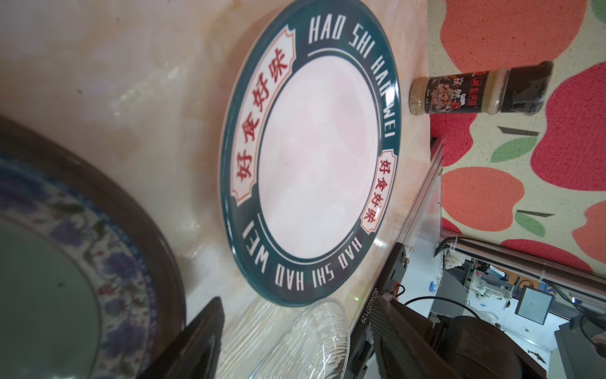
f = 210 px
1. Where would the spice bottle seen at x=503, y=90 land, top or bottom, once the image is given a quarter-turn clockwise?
Bottom
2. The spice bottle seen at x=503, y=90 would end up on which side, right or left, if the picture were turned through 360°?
Right
